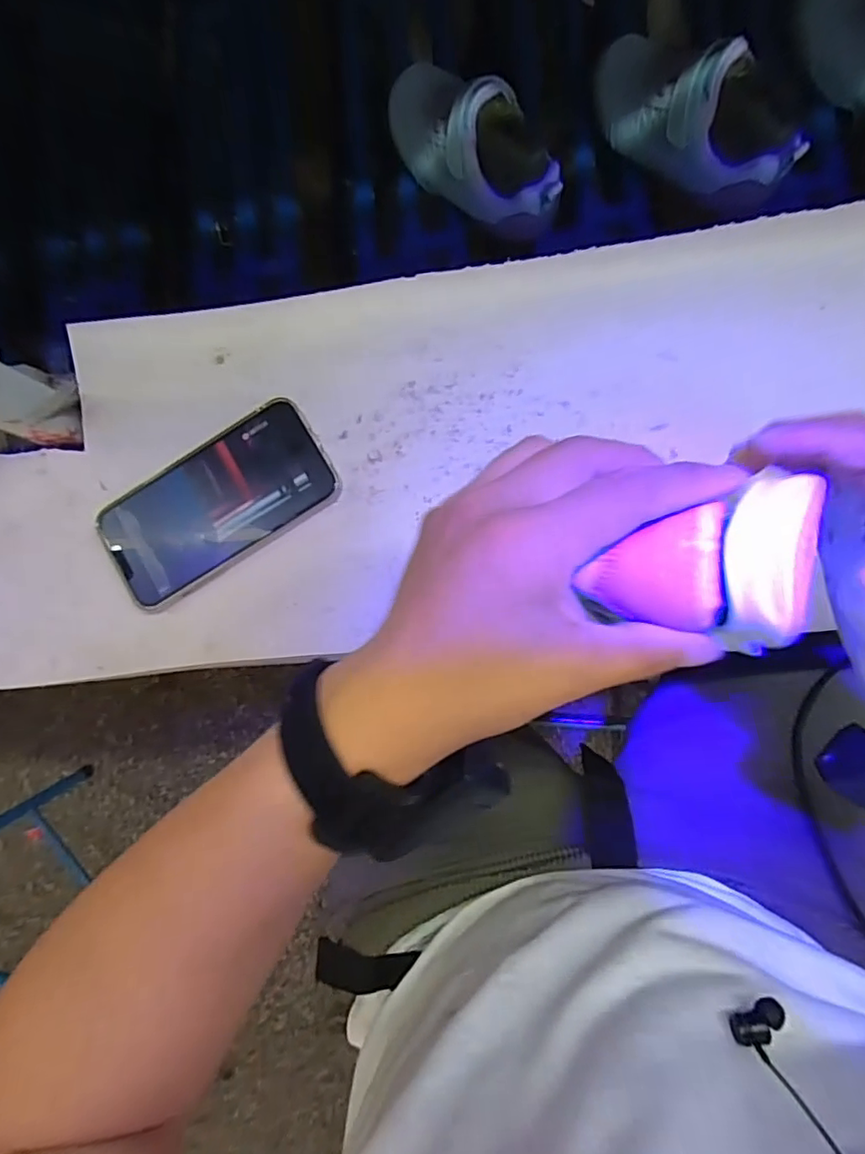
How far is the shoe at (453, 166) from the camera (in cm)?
42.7
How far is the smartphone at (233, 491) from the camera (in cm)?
39.2
